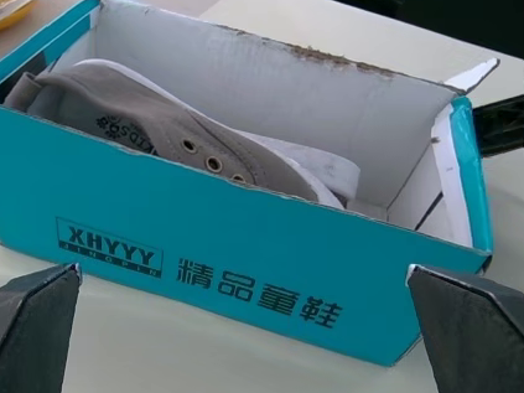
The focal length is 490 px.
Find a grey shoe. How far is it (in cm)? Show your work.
Pixel: (94, 98)
Opposite edges: (36, 77), (290, 163)
Size in pixels = √((290 − 36)² + (163 − 77)²) = 268 px
Physical size ≈ 12.9 cm
Depth = focal length × physical size ÷ size in pixels = 490 × 12.9 ÷ 268 = 23.6 cm
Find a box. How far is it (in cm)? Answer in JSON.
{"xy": [314, 274], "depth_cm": 22.0}
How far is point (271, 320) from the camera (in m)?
0.251
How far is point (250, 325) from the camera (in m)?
0.260
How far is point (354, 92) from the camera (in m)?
0.293
